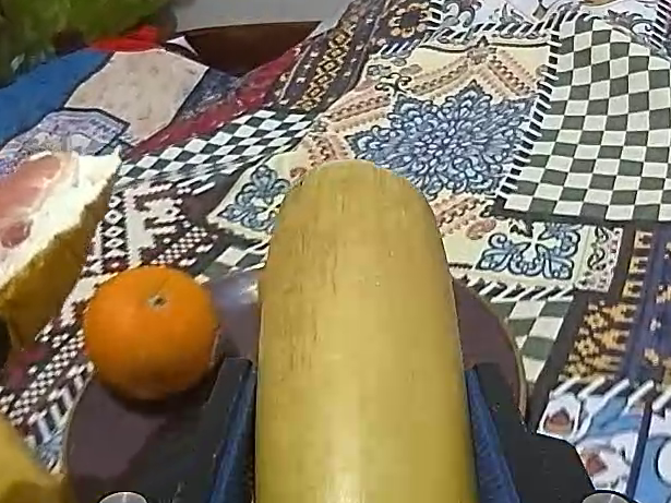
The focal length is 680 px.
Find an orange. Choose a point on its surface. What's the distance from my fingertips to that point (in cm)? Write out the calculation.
Where the fingertips would meet: at (360, 405), depth ≈ 12.9 cm
Orange: at (147, 321), depth ≈ 27.6 cm
Forward = object depth - fingertip depth = 27.6 - 12.9 = 14.7 cm
Right of the fingertips ≈ -8.9 cm
Down from the fingertips ≈ 0.7 cm
Distance = √(forward² + right² + down²) = √(14.7² + (-8.9)² + 0.7²) = 17.2 cm
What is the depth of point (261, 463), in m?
0.098
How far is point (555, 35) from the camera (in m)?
0.478
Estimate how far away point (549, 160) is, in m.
0.401
